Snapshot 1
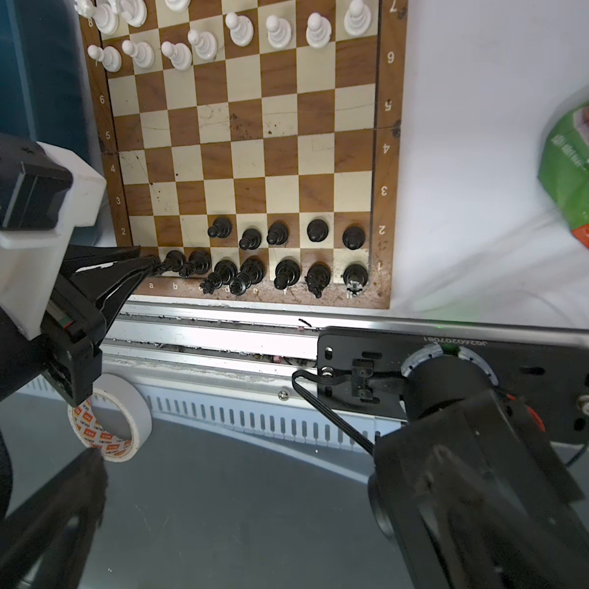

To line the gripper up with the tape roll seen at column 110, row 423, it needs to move 18.2 centimeters left.
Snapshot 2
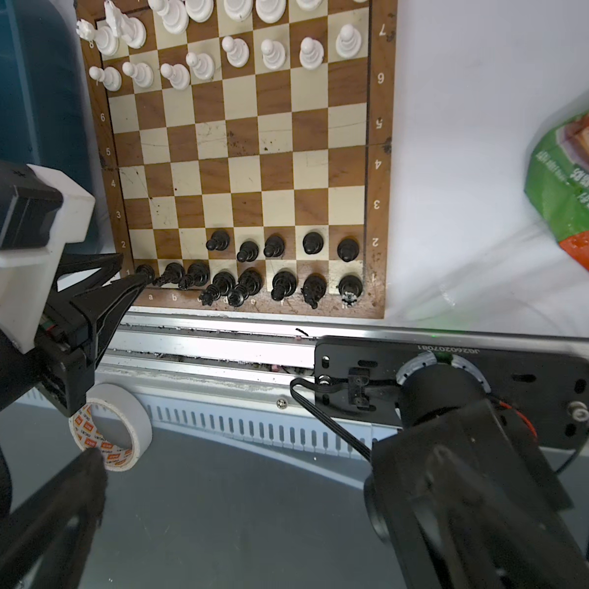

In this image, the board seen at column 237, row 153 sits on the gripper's left.
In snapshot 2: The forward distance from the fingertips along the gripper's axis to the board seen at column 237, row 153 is 20.4 centimeters.
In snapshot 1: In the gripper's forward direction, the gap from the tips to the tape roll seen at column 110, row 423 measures 22.1 centimeters.
